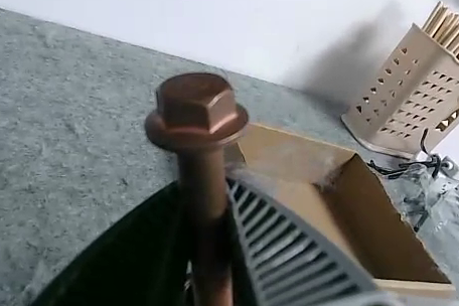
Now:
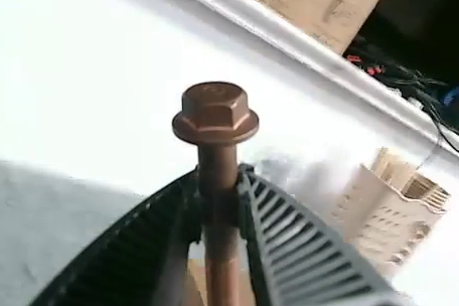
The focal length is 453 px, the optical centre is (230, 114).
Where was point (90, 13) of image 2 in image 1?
out of view
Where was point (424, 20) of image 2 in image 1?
out of view
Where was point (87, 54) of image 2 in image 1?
out of view
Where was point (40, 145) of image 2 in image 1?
[72, 3]
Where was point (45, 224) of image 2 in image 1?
[84, 83]
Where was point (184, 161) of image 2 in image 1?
[222, 22]
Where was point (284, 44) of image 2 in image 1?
out of view
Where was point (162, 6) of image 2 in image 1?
out of view
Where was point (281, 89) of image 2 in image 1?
out of view
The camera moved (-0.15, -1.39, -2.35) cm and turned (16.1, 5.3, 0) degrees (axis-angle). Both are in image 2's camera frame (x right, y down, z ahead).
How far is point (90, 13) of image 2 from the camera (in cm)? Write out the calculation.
Same point in image 1: out of view, so can't triangulate
Estimated depth: about 42.8 cm
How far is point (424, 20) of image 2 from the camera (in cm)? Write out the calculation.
Same point in image 1: out of view, so can't triangulate
Estimated depth: about 82.2 cm
